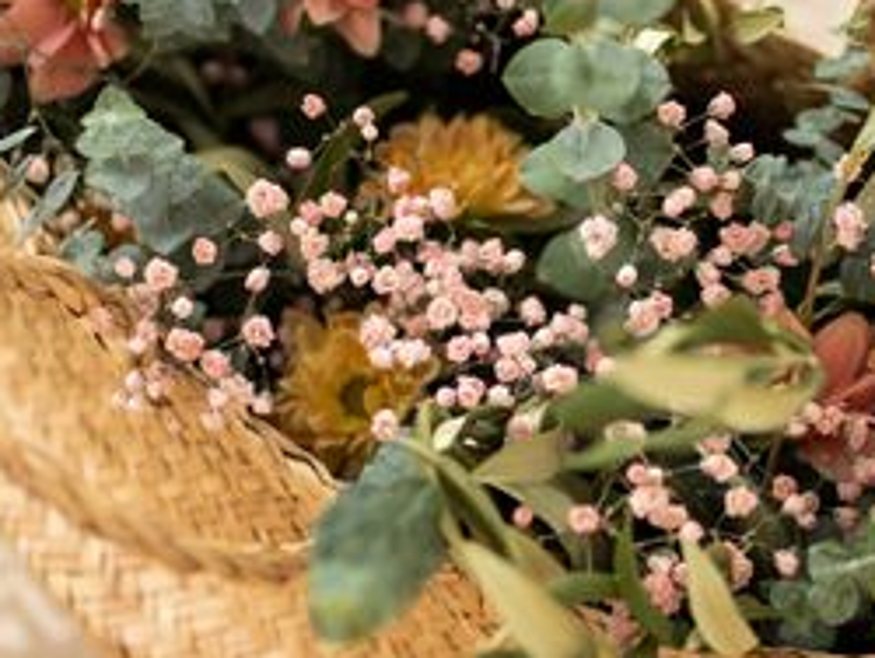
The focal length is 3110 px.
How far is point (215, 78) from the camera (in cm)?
94.0
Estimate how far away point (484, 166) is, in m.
0.869
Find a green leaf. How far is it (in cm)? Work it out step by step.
Pixel: (719, 372)
Endpoints: (607, 369), (820, 379)
Size in the image = sqrt((820 - 607)^2 + (379 - 369)^2) = 213 px
True size ≈ 4.7 cm
Depth = focal length * true size / size in the image = 3110 * 4.7 / 213 = 68.6 cm
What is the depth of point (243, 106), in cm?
93.2
